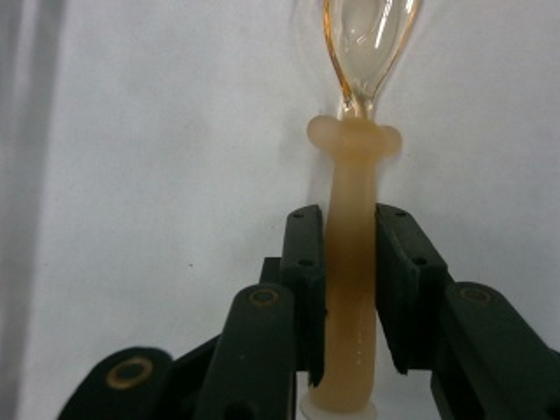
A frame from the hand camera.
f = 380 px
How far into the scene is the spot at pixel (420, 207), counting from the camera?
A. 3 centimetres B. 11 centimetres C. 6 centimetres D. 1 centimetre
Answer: B
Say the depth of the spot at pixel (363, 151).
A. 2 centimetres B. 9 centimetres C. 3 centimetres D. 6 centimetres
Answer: B
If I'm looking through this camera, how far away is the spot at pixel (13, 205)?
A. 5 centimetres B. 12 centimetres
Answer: B
